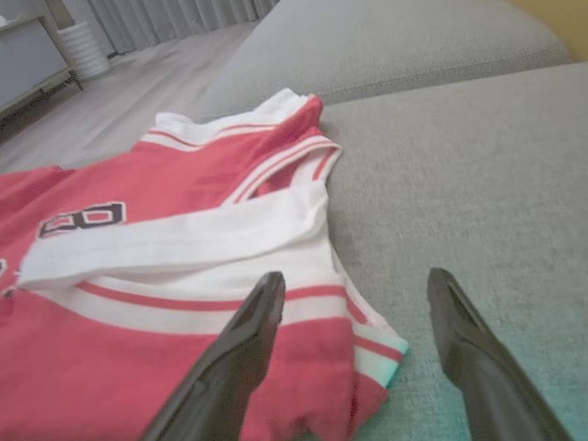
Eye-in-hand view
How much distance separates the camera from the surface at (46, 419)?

0.13 metres

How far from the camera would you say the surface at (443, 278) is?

0.09 metres

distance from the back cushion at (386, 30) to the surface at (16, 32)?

2.68 metres

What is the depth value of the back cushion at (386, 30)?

0.53 metres

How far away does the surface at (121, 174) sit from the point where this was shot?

0.28 metres

